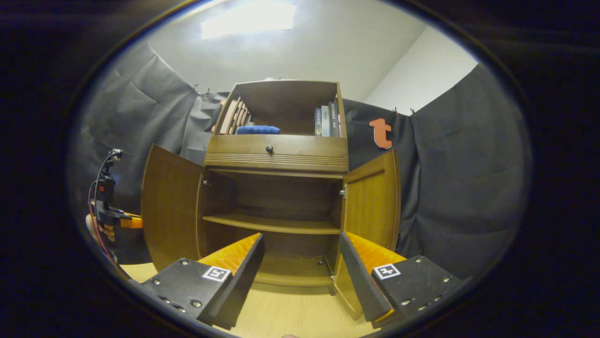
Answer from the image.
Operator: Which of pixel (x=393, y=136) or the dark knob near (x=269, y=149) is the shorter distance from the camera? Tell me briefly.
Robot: The dark knob near (x=269, y=149).
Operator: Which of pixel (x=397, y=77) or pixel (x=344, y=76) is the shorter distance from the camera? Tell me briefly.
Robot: Pixel (x=397, y=77).
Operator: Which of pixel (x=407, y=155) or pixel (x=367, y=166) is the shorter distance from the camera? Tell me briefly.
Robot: Pixel (x=367, y=166).
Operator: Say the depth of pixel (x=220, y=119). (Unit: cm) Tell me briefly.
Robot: Estimated at 59 cm.
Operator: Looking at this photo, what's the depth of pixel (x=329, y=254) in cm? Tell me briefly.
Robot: Roughly 63 cm.
